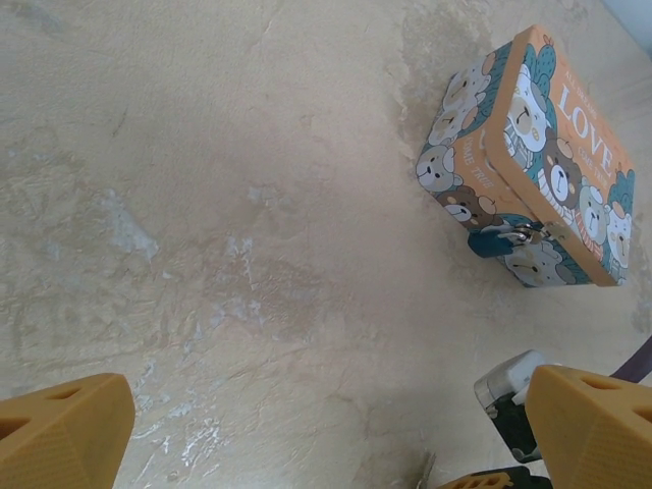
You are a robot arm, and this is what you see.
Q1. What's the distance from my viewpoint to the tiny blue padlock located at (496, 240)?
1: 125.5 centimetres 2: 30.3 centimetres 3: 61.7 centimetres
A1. 2

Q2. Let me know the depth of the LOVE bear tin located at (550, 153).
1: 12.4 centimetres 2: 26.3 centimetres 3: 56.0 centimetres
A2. 2

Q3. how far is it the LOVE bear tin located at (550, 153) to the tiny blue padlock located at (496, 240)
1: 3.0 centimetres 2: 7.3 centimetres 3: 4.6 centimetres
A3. 2

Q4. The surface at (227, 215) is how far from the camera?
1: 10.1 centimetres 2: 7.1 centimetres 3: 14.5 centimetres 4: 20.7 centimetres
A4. 4

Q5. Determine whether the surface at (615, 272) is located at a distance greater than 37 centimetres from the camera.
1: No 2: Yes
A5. 1

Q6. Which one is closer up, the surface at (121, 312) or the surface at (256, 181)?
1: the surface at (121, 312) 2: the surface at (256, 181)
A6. 1

